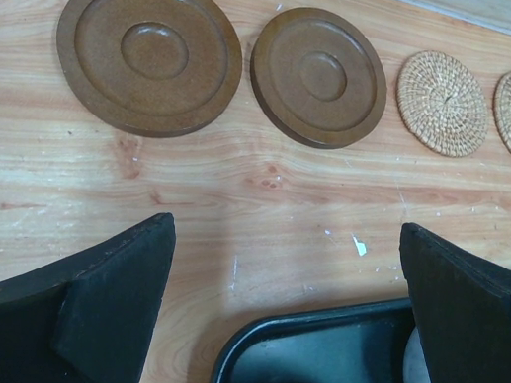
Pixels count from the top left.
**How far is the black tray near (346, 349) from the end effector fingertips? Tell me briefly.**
About 5.7in from the black tray.

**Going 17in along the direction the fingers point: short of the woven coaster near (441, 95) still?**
No

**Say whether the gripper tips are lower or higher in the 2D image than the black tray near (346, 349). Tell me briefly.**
The gripper tips are higher in the 2D image.

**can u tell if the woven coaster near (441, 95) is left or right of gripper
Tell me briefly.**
right

